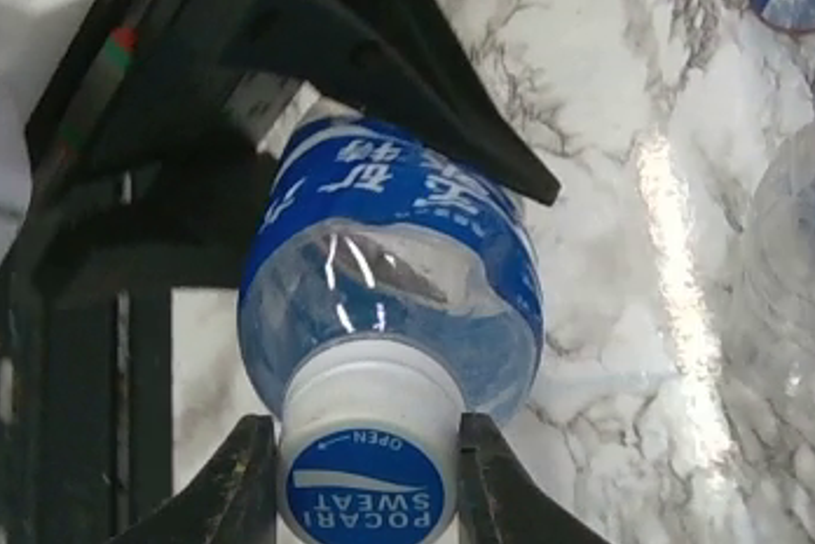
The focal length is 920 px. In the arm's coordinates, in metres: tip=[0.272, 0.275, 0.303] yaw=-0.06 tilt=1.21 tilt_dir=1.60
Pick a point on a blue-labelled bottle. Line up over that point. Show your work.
Blue-labelled bottle: at (382, 275)
Where the gripper would land: (373, 436)
Error right in the image ≈ -0.002 m
Error up in the image ≈ 0.032 m
Image right, in the arm's axes = (cos(yaw), sin(yaw)) = (cos(-0.06), sin(-0.06)) = (0.998, -0.060)
Image up, in the arm's axes = (-sin(yaw), cos(yaw)) = (0.060, 0.998)
Move = error right * image right + error up * image up = -0.002 * (0.998, -0.060) + 0.032 * (0.060, 0.998) = (0.000, 0.032) m
Target = tip + move = (0.272, 0.275) + (0.000, 0.032) = (0.272, 0.307) m
Length of the move = sqrt(0.000^2 + 0.032^2) = 0.032 m
Lined up to begin with (within 0.02 m)? 0.032 >= 0.02, so no
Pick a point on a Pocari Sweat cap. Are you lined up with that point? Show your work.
Pocari Sweat cap: at (368, 474)
Where the gripper would land: (373, 436)
Error right in the image ≈ 0.003 m
Error up in the image ≈ -0.009 m
Image right, in the arm's axes = (cos(yaw), sin(yaw)) = (cos(-0.06), sin(-0.06)) = (0.998, -0.060)
Image up, in the arm's axes = (-sin(yaw), cos(yaw)) = (0.060, 0.998)
Move = error right * image right + error up * image up = 0.003 * (0.998, -0.060) + (-0.009) * (0.060, 0.998) = (0.002, -0.009) m
Target = tip + move = (0.272, 0.275) + (0.002, -0.009) = (0.274, 0.266) m
Length of the move = sqrt(0.002^2 + (-0.009)^2) = 0.009 m
Lined up (within 0.02 m)? 0.009 < 0.02, so yes
